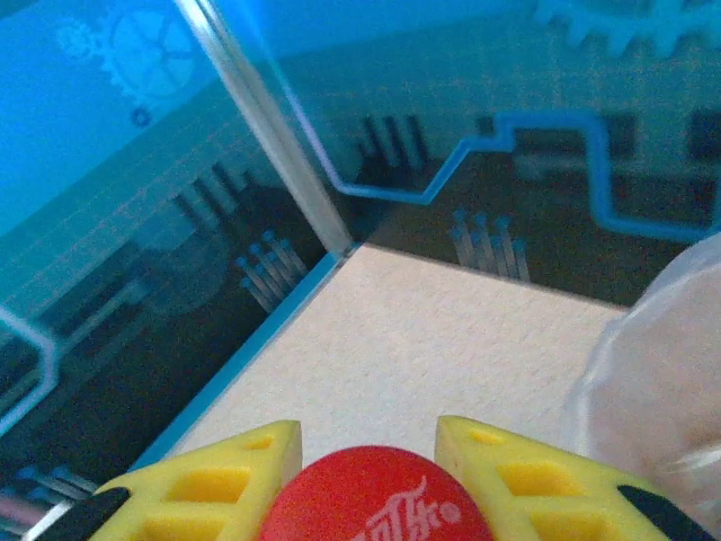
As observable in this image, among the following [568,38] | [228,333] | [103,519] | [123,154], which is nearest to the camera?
[103,519]

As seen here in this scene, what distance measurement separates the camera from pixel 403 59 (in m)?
0.54

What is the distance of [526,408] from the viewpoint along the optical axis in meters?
0.56

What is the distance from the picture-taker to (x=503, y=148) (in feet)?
1.76

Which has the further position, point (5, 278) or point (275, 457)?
point (5, 278)

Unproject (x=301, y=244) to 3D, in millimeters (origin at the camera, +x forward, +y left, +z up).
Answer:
(933, 128, 65)

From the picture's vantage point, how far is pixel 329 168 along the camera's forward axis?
32.14 inches

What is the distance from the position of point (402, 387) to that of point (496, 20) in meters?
0.48

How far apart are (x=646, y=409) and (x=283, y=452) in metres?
0.31

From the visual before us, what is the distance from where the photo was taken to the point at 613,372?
0.815 ft

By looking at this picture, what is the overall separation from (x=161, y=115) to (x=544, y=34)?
55.9 cm

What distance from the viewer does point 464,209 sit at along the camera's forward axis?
65.9cm

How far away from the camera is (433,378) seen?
643mm

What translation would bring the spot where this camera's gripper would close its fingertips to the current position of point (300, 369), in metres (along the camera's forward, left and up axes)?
(0.670, 0.108, -0.128)

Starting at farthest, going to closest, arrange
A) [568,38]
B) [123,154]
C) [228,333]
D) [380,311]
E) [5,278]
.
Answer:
[228,333]
[380,311]
[123,154]
[5,278]
[568,38]

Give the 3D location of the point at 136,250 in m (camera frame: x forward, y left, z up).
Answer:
(0.706, 0.362, 0.039)

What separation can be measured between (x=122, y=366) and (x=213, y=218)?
0.29 metres

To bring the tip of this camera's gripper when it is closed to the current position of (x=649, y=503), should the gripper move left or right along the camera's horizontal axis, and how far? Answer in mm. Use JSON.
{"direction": "right", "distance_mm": 38}

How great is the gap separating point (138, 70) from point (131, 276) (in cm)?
31.5

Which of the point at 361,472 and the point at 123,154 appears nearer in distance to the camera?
the point at 361,472

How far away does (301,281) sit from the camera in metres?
0.95

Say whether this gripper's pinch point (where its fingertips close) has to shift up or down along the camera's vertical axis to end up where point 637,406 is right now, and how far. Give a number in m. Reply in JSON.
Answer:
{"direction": "down", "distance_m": 0.052}

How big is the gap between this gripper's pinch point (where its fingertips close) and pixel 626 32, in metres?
0.43

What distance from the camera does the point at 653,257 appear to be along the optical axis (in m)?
0.51

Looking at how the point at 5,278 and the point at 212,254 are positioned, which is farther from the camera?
the point at 212,254

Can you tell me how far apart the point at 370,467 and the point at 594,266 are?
1.953ft

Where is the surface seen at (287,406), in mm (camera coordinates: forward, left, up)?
(715, 121, -213)
